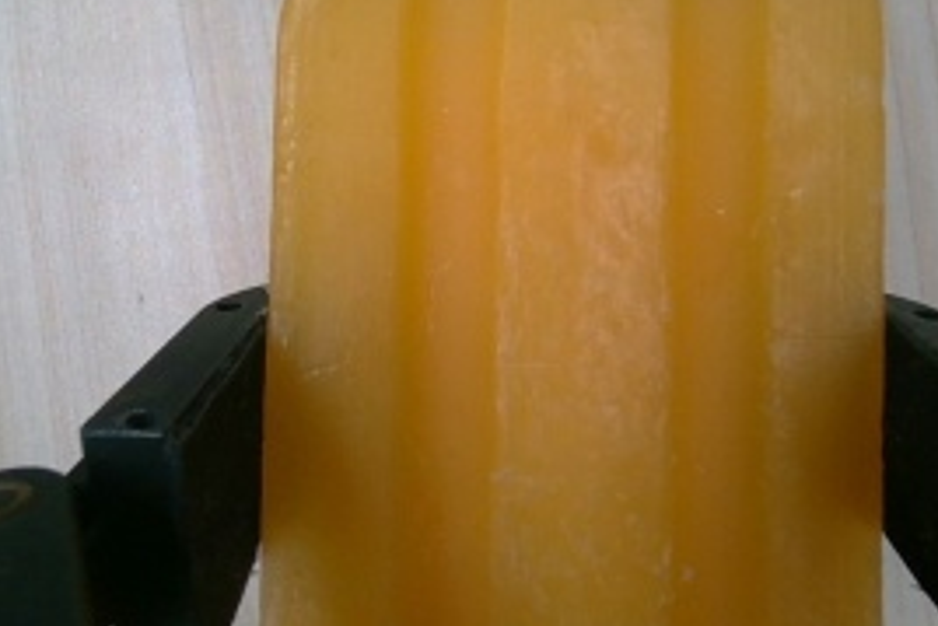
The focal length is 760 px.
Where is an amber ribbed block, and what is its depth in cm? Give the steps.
Location: (572, 204)
Endpoints: (271, 307), (883, 313)
Size in pixels = √((883 - 271)² + (313 - 307)²) = 612 px
Actual size ≈ 6.4 cm
Distance = focal length × actual size / size in pixels = 760 × 6.4 / 612 = 7.9 cm
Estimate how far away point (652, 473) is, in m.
0.076
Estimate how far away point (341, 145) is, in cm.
7.8
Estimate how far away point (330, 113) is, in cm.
7.8
